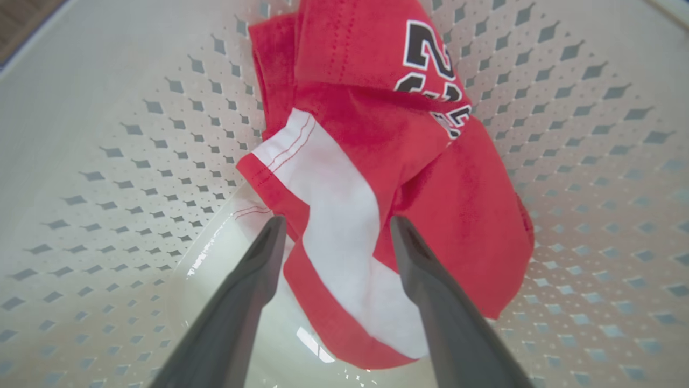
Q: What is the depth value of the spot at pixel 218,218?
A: 20.4 centimetres
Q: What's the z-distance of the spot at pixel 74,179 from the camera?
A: 10.6 centimetres
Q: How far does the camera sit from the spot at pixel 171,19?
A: 9.3 centimetres
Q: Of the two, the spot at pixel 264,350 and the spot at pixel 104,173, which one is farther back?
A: the spot at pixel 264,350
